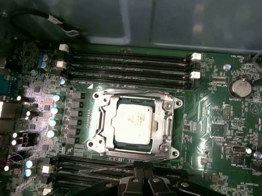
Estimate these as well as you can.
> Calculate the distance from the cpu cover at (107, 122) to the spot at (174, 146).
around 0.079 m
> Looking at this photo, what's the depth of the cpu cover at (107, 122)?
around 0.180 m
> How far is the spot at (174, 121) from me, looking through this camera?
around 0.182 m
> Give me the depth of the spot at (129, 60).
around 0.191 m
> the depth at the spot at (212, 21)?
around 0.136 m
